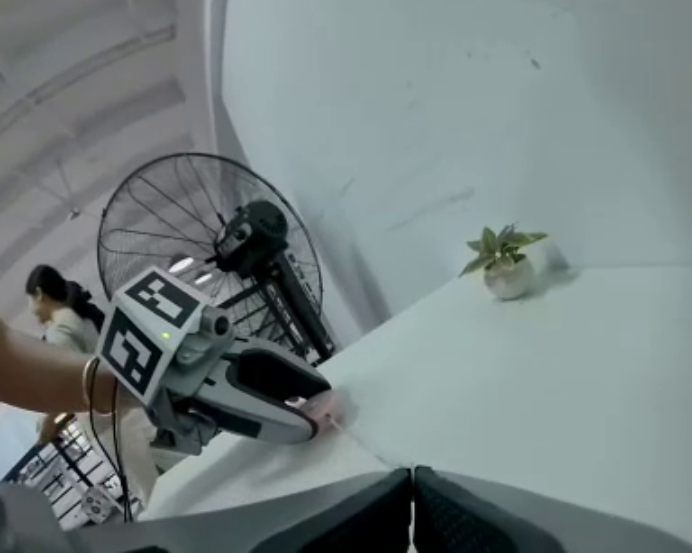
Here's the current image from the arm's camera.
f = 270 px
**i need the depth for pixel (640,206)
I need it in mm. Use a full sentence.**
In this image, the depth of pixel (640,206) is roughly 180 millimetres.

**hey which is further back, pixel (327,114) or pixel (483,409)
Use a full sentence.**
Depth comparison of pixel (327,114) and pixel (483,409): the farther is pixel (327,114).

**How far into the scene is pixel (388,150), counting from the camera (mm)? Use a full sentence.**
The distance from the camera to pixel (388,150) comes out to 530 millimetres.

**Tell me which of pixel (245,265) and pixel (550,433) sits nearer to the lens. Use a full sentence.**
Comparing how far pixel (245,265) and pixel (550,433) are from the camera, the nearer is pixel (550,433).

**At what distance from the camera does pixel (509,213) appear (mm)? Use a full sentence.**
Pixel (509,213) appears at a camera distance of 343 millimetres.

**Judging from the image, how far is pixel (640,206) from pixel (388,150) (mm)? Use a full sentence.**
The distance separating pixel (640,206) and pixel (388,150) is roughly 439 millimetres.

**Distance from pixel (327,114) to pixel (550,433) (mm)? Use a full sentence.**
The actual distance between pixel (550,433) and pixel (327,114) is close to 769 millimetres.

